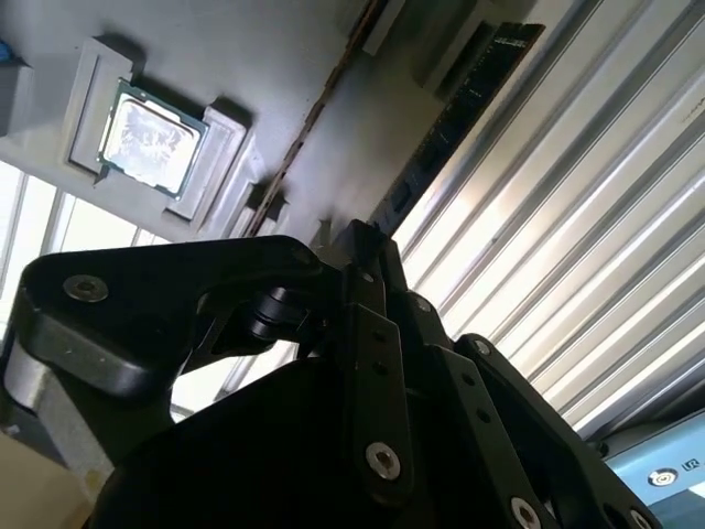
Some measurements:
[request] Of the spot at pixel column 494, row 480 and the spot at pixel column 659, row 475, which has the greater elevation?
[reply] spot at pixel column 494, row 480
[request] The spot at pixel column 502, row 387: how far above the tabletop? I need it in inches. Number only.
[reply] 5.0
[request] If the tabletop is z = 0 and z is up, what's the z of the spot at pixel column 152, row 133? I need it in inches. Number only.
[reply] 0.8
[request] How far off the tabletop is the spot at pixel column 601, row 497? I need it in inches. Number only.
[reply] 6.1
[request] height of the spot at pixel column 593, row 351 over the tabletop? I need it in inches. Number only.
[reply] 0.0
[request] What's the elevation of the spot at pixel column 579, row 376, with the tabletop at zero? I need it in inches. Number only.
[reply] 0.0
